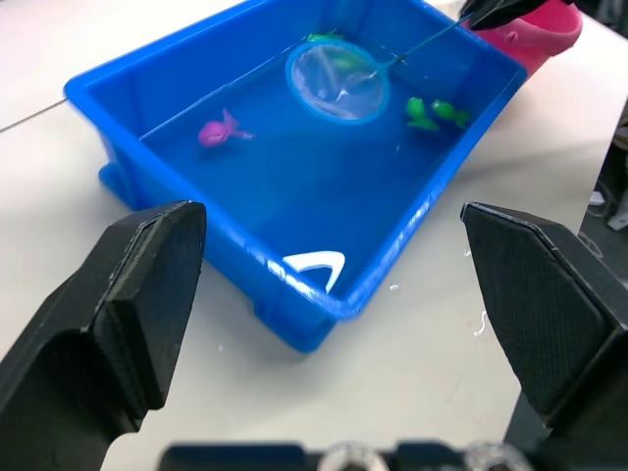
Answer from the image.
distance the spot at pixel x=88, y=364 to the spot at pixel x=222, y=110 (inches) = 10.3
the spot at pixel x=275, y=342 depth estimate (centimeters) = 23.8
